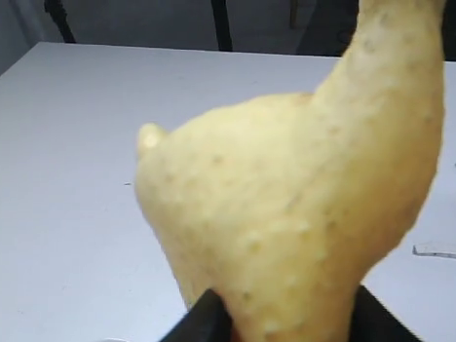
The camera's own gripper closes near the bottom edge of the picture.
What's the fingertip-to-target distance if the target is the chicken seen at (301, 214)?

0.040 meters

